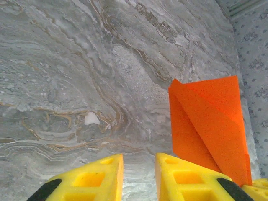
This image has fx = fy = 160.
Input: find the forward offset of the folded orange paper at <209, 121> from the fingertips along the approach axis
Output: 11.2 cm
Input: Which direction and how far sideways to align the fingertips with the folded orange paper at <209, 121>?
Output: Right by 9.2 cm
